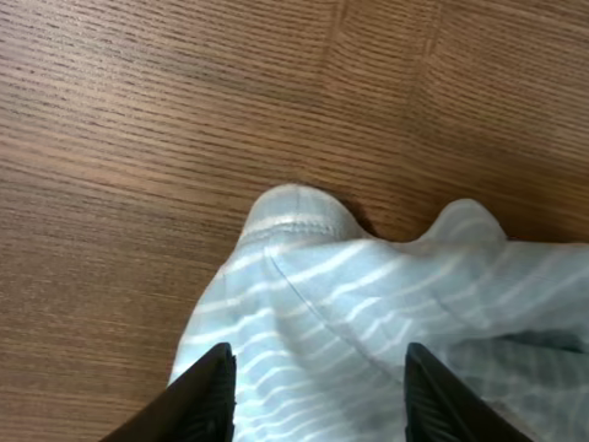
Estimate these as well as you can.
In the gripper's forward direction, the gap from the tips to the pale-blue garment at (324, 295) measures 0.057 meters.
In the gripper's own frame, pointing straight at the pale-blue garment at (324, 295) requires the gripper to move down.
